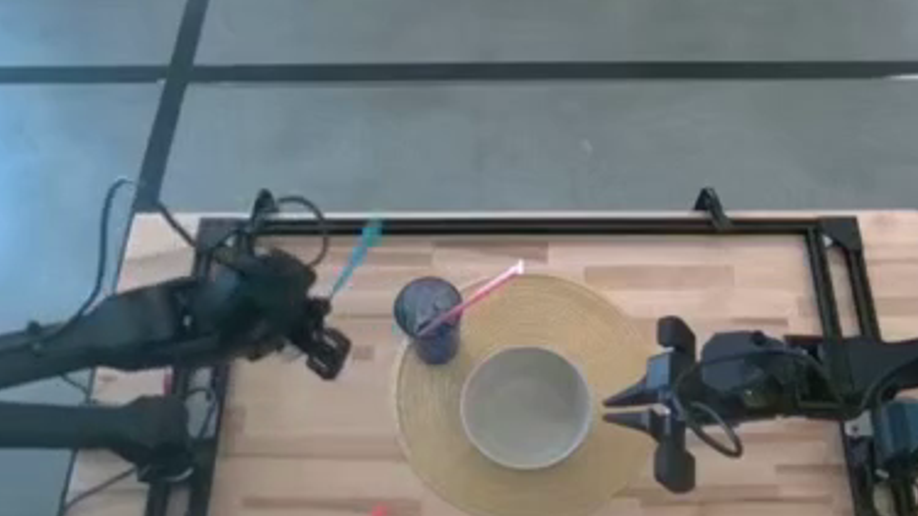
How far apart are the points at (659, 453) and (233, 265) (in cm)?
51.9
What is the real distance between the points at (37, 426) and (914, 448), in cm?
95.5
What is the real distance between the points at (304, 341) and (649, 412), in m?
0.39
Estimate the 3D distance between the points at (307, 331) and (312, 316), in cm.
1.8
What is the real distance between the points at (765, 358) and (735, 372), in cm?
2.9
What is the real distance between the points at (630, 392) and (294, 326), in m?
0.38
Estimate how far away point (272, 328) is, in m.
0.84
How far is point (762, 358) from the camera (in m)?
0.71
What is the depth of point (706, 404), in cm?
79.3
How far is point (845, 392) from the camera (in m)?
0.73
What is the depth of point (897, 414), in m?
0.90
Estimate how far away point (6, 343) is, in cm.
70.5
